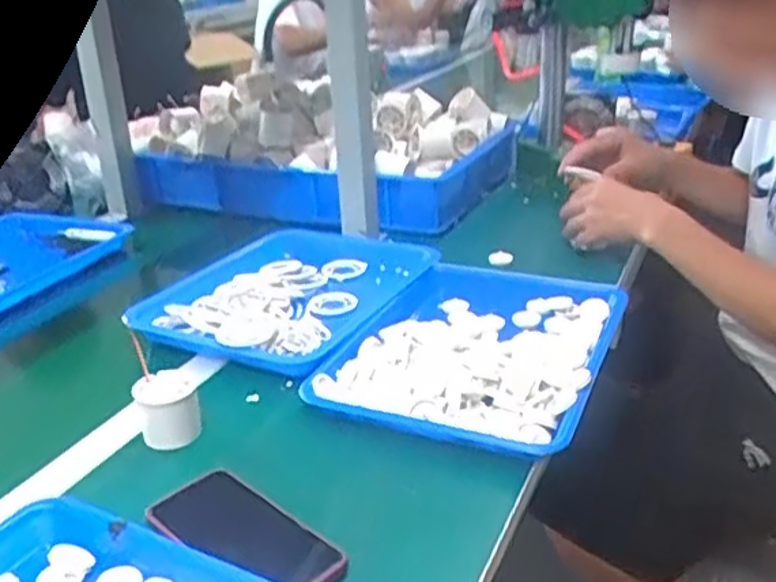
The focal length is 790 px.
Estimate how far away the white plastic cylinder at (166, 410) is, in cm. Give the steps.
Edge pixels: (159, 371), (179, 448)
Physical span ≈ 7.3 cm
Apparent span = sqrt((179 - 159)^2 + (448 - 371)^2) = 80 px
Depth = focal length * physical span / apparent span = 790 * 7.3 / 80 = 72.1 cm
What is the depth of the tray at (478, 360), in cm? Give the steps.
Edge pixels: (301, 384), (575, 429)
Physical span ≈ 29.8 cm
Apparent span = sqrt((575 - 301)^2 + (429 - 384)^2) = 278 px
Depth = focal length * physical span / apparent span = 790 * 29.8 / 278 = 84.7 cm
